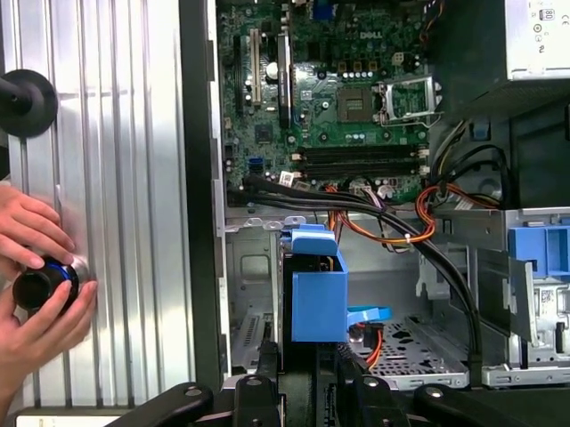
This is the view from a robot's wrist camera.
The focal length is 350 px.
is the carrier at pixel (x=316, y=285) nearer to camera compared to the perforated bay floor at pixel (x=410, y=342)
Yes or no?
yes
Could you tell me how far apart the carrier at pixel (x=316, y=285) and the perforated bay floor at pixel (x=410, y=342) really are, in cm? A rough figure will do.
29 centimetres
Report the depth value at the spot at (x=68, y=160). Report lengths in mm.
440 millimetres
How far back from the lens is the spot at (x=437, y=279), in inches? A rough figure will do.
15 inches
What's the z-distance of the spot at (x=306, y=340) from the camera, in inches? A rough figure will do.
5 inches
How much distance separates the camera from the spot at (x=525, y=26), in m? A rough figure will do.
0.28 metres
